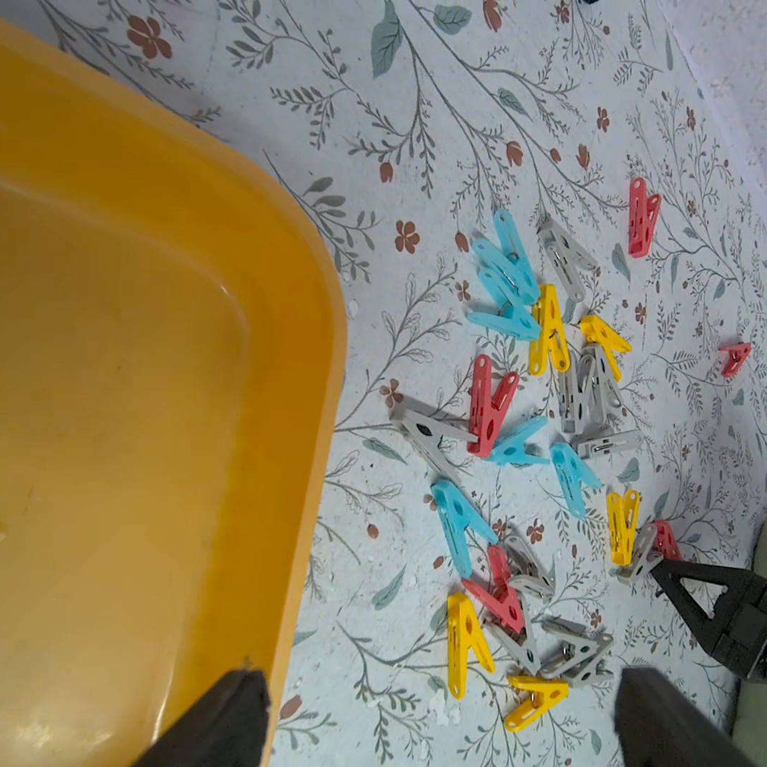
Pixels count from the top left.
Query: How much more forward travel do the fingers need to be level with the yellow-orange storage box seen at (24, 370)? Report lengths in millimetres. Format: JSON
Result: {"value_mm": 89}
Query: how far do I still have to push forward to be even with the red clothespin seen at (666, 537)
Report lengths in millimetres. Format: JSON
Result: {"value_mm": 289}
Query: Relative to where the hand is now, is the yellow-orange storage box seen at (24, 370) left or right? Format: JSON
Result: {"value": "left"}
Query: In this picture, the red clothespin seen at (666, 537) is left of the gripper or right? Format: JSON
Result: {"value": "right"}
